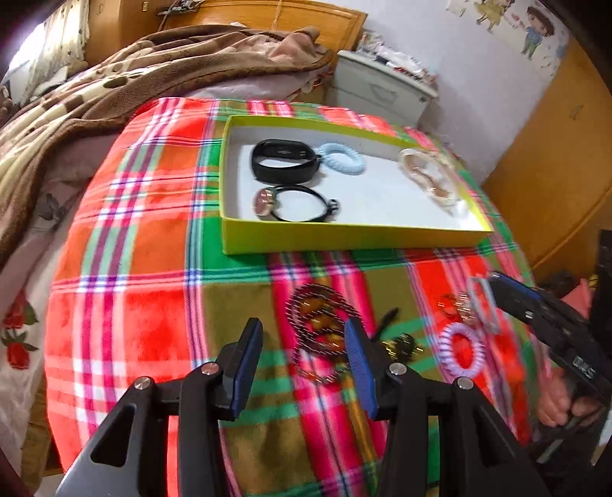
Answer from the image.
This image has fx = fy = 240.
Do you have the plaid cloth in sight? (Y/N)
Y
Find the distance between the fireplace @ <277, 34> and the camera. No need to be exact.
no fireplace visible
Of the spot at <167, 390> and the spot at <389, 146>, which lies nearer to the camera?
the spot at <167, 390>
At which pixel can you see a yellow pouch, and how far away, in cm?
not in the image
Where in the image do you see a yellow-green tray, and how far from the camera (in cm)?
<344, 239>, 16 centimetres
